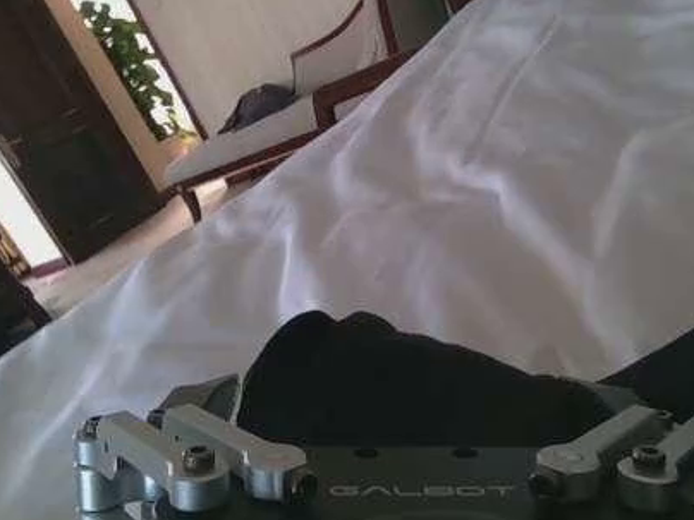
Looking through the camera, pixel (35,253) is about 481.1 cm away.
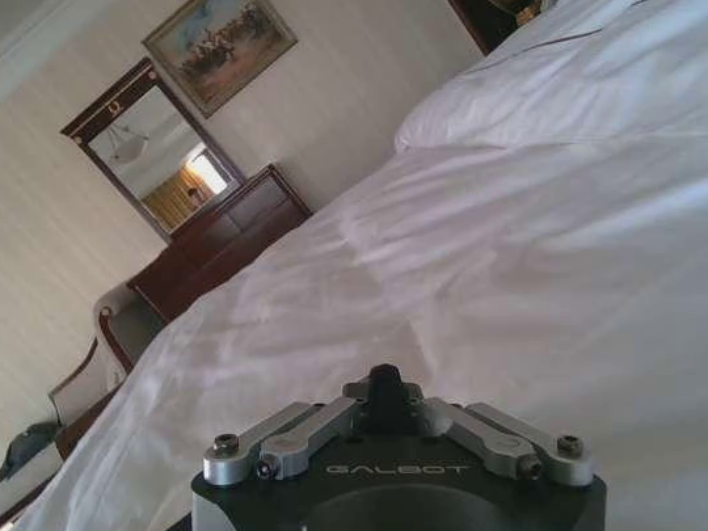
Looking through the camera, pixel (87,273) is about 356.5 cm away.
